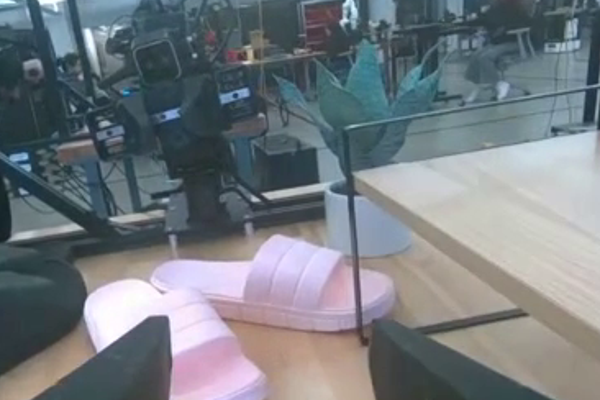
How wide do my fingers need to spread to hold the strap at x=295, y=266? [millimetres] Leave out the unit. 72
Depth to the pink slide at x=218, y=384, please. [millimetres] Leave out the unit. 381
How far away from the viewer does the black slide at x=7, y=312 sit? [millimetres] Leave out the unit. 495
